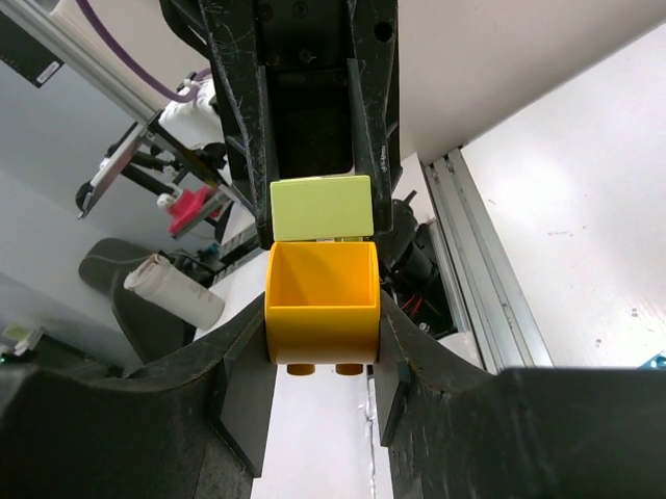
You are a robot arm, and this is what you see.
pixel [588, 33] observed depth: 24.5 inches
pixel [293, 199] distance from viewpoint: 5.1 inches
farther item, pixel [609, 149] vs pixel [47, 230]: Pixel [47, 230]
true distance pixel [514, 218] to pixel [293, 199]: 18.3 inches
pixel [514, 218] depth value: 20.7 inches
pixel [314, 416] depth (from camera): 21.5 inches
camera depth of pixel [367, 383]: 20.6 inches
